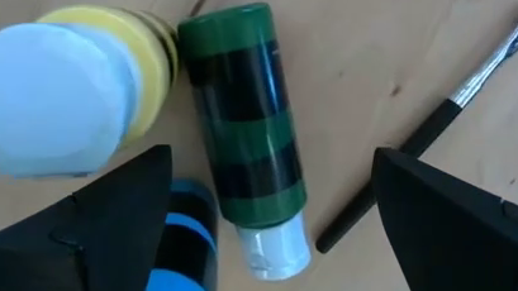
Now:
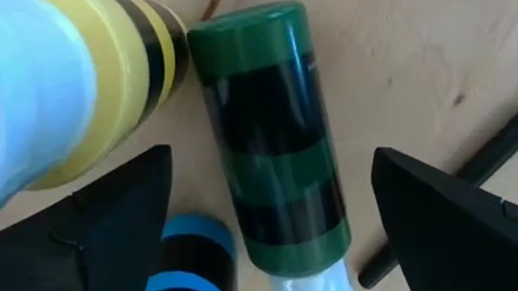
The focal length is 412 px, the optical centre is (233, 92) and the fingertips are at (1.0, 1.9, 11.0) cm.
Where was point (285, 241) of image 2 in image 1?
[253, 194]
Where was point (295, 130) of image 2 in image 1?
[260, 102]
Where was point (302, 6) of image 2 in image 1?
[268, 6]
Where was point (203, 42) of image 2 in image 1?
[188, 31]
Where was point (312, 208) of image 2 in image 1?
[276, 165]
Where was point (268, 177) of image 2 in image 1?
[239, 139]
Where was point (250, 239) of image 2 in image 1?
[224, 195]
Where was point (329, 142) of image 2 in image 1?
[289, 115]
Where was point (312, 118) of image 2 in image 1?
[274, 93]
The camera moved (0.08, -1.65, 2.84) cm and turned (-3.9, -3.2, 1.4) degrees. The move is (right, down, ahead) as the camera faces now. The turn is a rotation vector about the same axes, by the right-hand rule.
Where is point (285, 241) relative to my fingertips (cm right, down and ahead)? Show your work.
Match in image 1: (253, 194)
Lens distortion: small
Corrected for the turn = (253, 194) rotated by (3.9, 3.2, -1.4) degrees = (278, 164)
Parallax in y = 164 - 241 = -77 px
Pixels from centre = 164 - 92 = 72 px
Depth = (focal length · move down - pixels from centre · move ahead) / parallax = (412 · (-1.65) - 72 · 2.84) / (-77) = (-679.8 - 204.48) / (-77) = -884.28 / (-77) = 11.5 cm
Right of the camera = (x - centre x) · depth / focal length = (285 - 233) · 11.5 / 412 = 1.5 cm
Down from the camera = (y - centre y) · depth / focal length = (241 - 92) · 11.5 / 412 = 4.2 cm
Offset = (right, down, depth) - fingertips = (1.5, 4.2, 11.5) - (1.0, 1.9, 11.0) = (0.5, 2.3, 0.5) cm
Would closing now pinch that exact spot? no
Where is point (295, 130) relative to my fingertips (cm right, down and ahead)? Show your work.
Match in image 1: (260, 102)
Lens distortion: small
Corrected for the turn = (260, 102) rotated by (3.9, 3.2, -1.4) degrees = (283, 73)
Parallax in y = 73 - 130 = -57 px
Pixels from centre = 73 - 92 = -19 px
Depth = (focal length · move down - pixels from centre · move ahead) / parallax = (412 · (-1.65) - (-19) · 2.84) / (-57) = (-679.8 - (-53.96)) / (-57) = -625.84 / (-57) = 11.0 cm
Right of the camera = (x - centre x) · depth / focal length = (295 - 233) · 11.0 / 412 = 1.7 cm
Down from the camera = (y - centre y) · depth / focal length = (130 - 92) · 11.0 / 412 = 1.0 cm
Offset = (right, down, depth) - fingertips = (1.7, 1.0, 11.0) - (1.0, 1.9, 11.0) = (0.7, -0.9, 0.0) cm
Would closing now pinch that exact spot? yes
